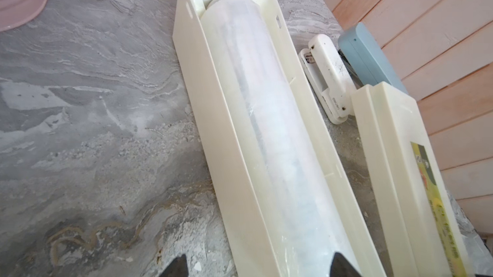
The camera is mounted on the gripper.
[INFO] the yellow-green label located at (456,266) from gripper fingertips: 7.3 in
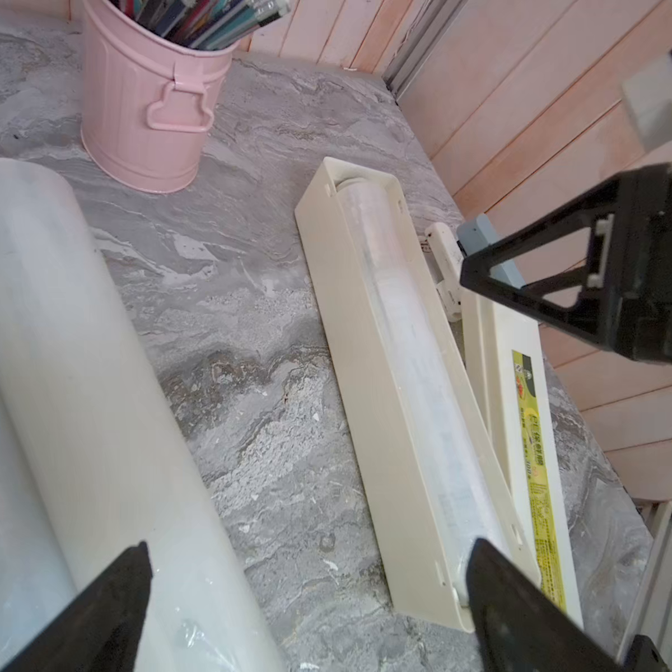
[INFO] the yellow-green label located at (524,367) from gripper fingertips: 13.4 in
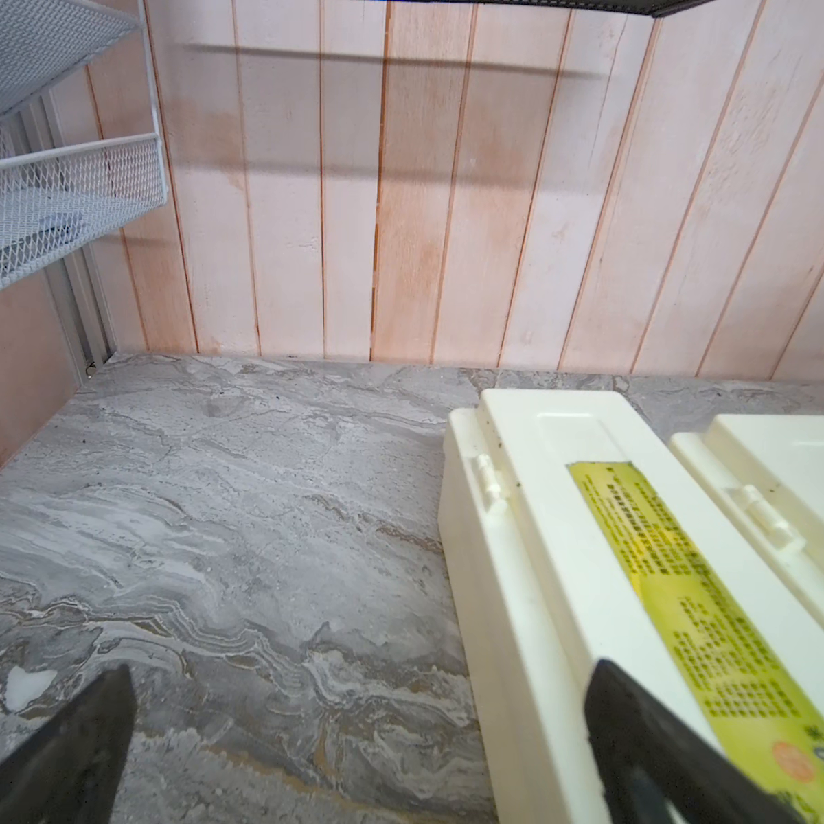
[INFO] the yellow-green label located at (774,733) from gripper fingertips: 4.2 in
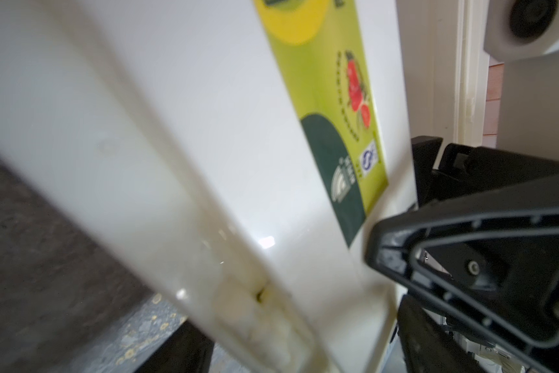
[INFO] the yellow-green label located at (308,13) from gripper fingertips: 3.8 in
